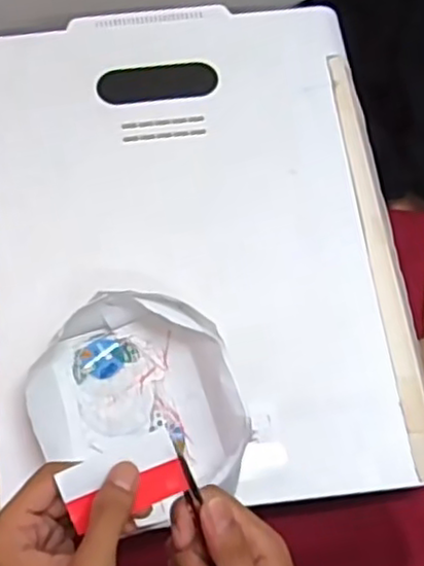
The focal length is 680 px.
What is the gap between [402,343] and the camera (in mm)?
611

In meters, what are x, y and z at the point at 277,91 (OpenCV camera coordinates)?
(0.065, -0.193, 0.704)

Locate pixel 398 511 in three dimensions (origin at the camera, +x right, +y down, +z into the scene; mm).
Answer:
(175, 216, 647)

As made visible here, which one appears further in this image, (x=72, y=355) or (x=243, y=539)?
(x=72, y=355)

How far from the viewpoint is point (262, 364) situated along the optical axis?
61.2 centimetres

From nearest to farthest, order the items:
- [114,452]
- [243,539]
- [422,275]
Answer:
[243,539] < [114,452] < [422,275]

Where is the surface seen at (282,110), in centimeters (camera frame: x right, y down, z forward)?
(6.9, -17.1, 69.5)

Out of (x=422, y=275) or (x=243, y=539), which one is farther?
(x=422, y=275)

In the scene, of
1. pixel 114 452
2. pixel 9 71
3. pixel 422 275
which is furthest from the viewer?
pixel 422 275

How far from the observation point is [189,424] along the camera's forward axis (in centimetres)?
56.5

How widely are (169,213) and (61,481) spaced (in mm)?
269

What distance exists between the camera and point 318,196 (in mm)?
663

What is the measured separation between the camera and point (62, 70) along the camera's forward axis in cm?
69.6

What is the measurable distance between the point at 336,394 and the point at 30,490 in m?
0.307

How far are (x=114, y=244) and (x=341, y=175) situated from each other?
0.745 ft

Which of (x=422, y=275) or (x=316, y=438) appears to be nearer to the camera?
(x=316, y=438)

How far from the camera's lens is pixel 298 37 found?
0.728 meters

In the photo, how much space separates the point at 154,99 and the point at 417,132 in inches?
12.82

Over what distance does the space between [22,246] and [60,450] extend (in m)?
0.195

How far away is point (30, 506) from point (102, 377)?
0.209 m

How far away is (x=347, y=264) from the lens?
0.637m

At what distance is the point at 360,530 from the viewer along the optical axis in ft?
2.212

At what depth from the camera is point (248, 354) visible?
61.5 cm
